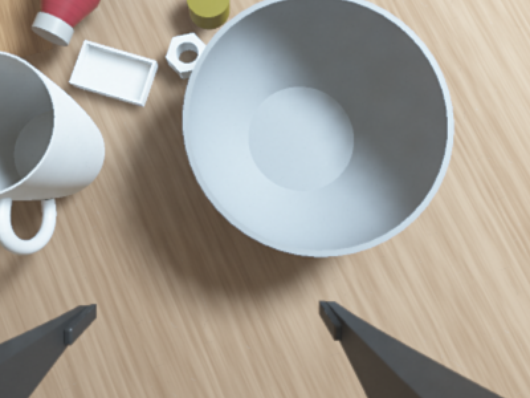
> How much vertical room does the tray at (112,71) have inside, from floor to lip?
8 mm
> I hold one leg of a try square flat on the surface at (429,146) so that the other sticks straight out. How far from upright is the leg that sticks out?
76 deg
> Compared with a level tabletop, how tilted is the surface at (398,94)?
55 deg
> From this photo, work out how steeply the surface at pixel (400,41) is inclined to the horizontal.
83 deg
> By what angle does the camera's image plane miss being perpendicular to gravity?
6 deg
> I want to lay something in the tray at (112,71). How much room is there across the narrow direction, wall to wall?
36 mm
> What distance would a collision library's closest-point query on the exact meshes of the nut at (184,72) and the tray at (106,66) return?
10 mm
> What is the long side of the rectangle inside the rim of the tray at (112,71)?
62 mm
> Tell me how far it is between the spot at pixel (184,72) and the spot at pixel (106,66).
74 mm
